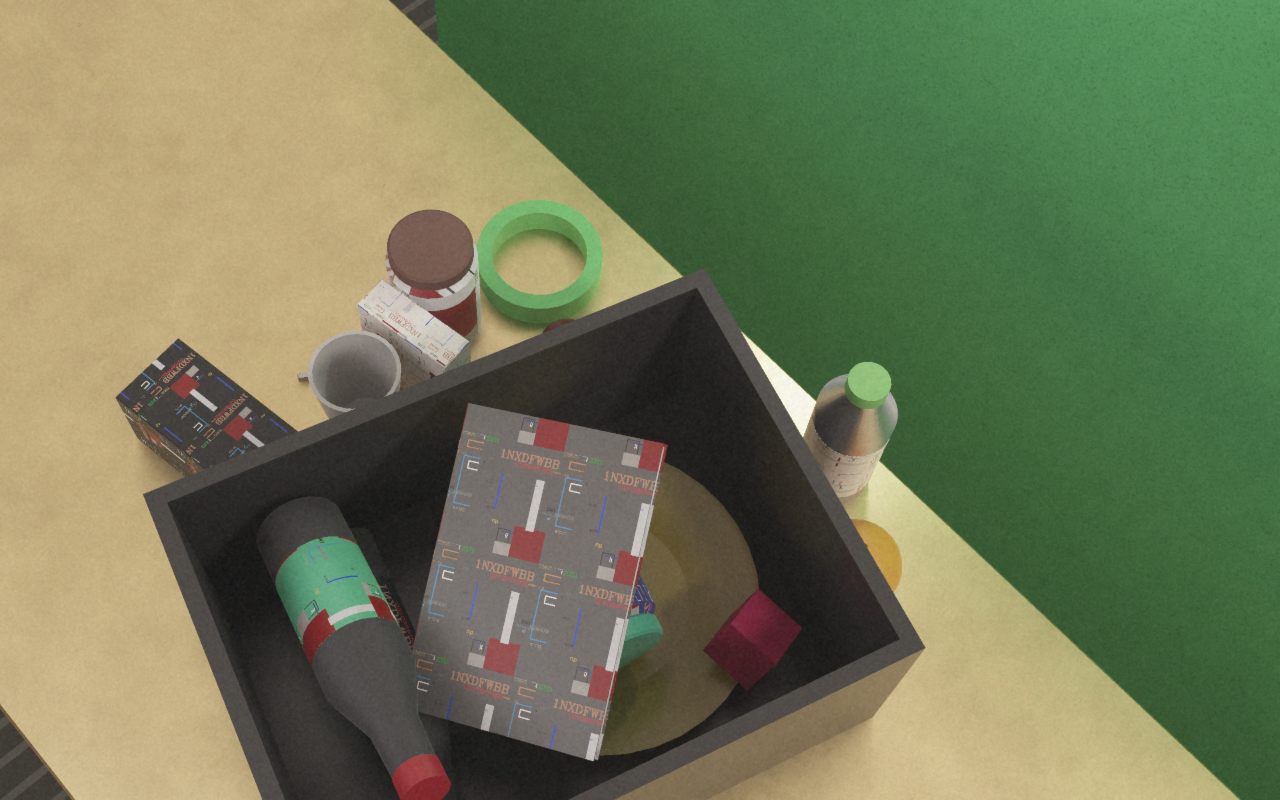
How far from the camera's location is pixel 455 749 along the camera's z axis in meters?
1.100

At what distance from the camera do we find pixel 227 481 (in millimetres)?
1004

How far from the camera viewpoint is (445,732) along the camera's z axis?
1065 millimetres

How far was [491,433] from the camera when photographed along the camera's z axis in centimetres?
101.3

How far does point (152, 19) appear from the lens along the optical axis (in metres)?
1.362

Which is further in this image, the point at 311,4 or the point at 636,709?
the point at 311,4

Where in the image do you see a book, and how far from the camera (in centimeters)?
(535, 578), 99.1 centimeters

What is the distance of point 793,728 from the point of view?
1008 millimetres

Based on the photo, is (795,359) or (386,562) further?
(795,359)

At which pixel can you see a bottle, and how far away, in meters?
(351, 637), 0.971 meters

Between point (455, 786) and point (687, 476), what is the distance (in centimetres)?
28.2

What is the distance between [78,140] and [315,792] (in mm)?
585

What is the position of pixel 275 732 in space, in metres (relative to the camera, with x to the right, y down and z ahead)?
(-0.254, 0.232, 1.098)

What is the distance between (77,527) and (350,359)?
0.234 meters

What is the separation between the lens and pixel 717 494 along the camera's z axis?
1.197m

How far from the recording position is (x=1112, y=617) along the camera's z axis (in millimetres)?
1667

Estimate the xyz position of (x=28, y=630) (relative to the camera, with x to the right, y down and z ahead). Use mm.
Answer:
(-435, 164, 1121)

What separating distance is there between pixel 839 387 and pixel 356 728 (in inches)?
16.29

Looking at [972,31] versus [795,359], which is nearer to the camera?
[972,31]
